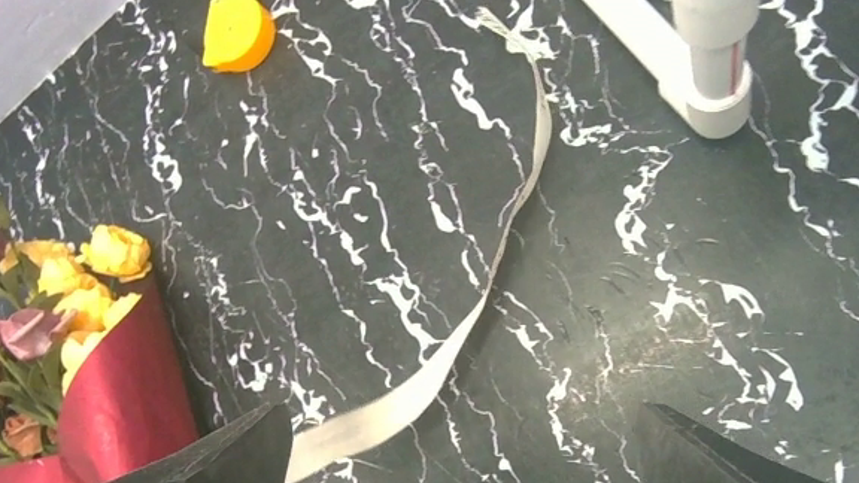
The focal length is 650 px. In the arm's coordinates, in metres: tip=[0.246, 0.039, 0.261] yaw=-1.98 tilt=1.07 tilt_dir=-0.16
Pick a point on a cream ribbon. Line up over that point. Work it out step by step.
Cream ribbon: at (360, 428)
Where the gripper would land: (628, 418)
Error right in the image: about -0.179 m
Error up in the image: about -0.006 m
Image right, in the arm's axes = (cos(yaw), sin(yaw)) = (cos(-1.98), sin(-1.98)) = (-0.398, -0.917)
Image up, in the arm's axes = (-sin(yaw), cos(yaw)) = (0.917, -0.398)
Move = error right * image right + error up * image up = -0.179 * (-0.398, -0.917) + (-0.006) * (0.917, -0.398) = (0.066, 0.167) m
Target = tip + move = (0.246, 0.039) + (0.066, 0.167) = (0.312, 0.206) m
Length of the move = sqrt(0.066^2 + 0.167^2) = 0.180 m
Already lined up (within 0.02 m)? 0.180 >= 0.02, so no
